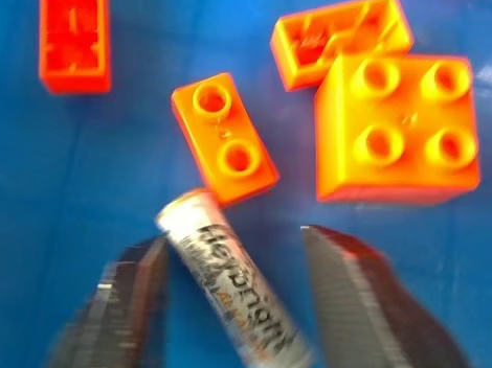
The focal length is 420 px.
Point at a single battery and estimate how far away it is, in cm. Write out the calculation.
Position in the image: (232, 288)
Edge pixels: (211, 305), (261, 275)
Apparent size = sqrt((261 - 211)^2 + (305 - 275)^2) = 58 px
True size ≈ 1.3 cm
Distance = focal length * true size / apparent size = 420 * 1.3 / 58 = 9.4 cm
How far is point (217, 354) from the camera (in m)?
0.101
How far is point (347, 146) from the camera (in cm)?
9.4
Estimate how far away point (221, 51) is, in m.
0.116
